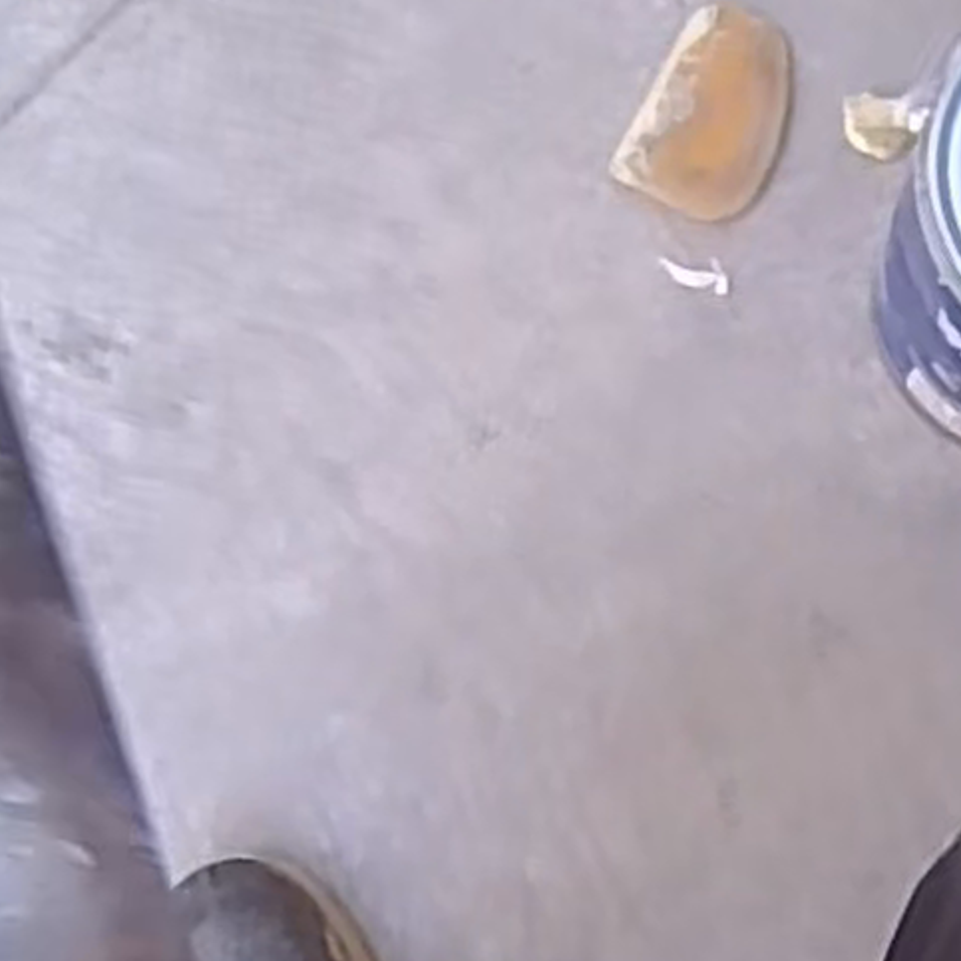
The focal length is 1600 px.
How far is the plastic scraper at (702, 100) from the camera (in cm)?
74.2
